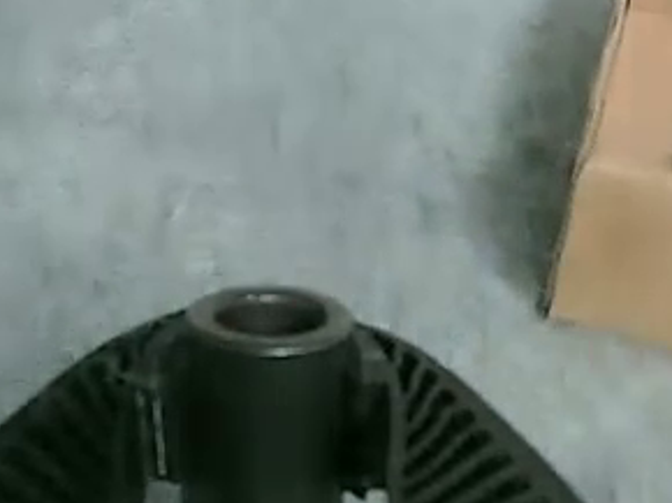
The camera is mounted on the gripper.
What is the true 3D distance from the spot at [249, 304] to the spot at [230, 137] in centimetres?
19 cm.

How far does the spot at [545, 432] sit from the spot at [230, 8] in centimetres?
19 cm.

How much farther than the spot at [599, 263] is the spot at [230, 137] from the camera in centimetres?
7 cm.

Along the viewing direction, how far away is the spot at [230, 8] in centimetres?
35 cm.

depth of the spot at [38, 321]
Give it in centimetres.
26 cm.

